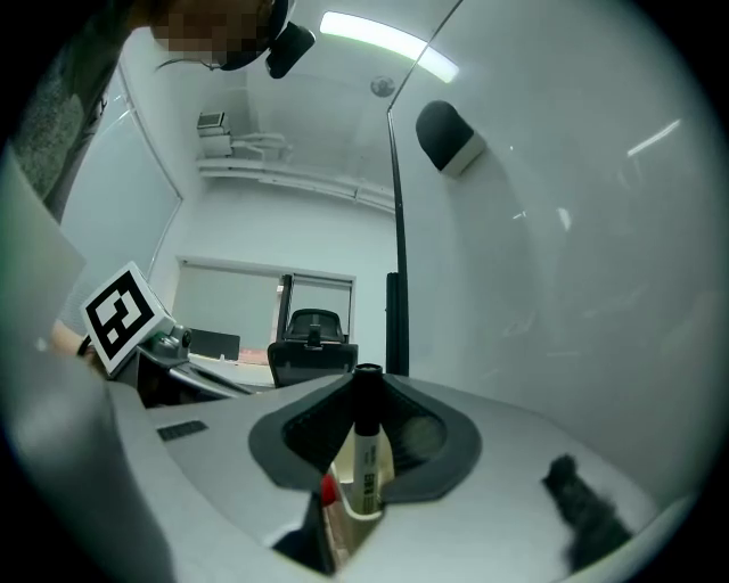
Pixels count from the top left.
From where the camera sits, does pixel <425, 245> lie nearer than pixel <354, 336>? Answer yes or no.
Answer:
yes
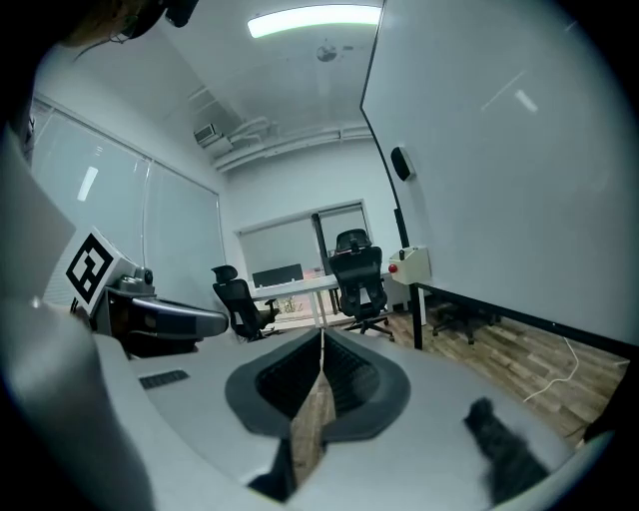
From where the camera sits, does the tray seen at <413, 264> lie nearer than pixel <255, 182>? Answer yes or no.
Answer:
yes
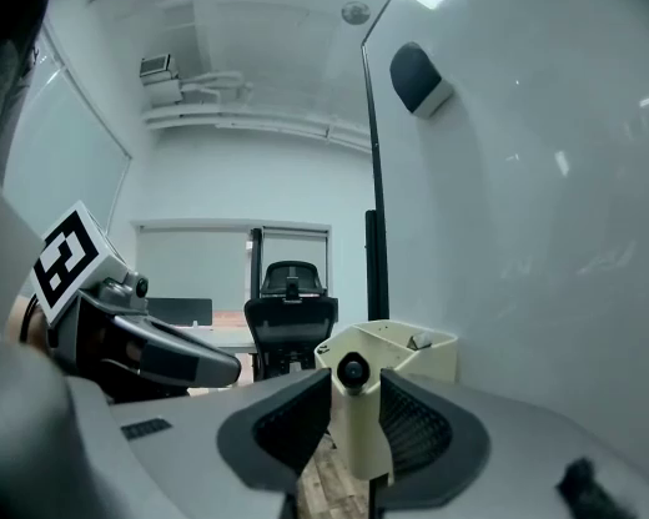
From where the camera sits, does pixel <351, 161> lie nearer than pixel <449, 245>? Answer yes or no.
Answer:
no
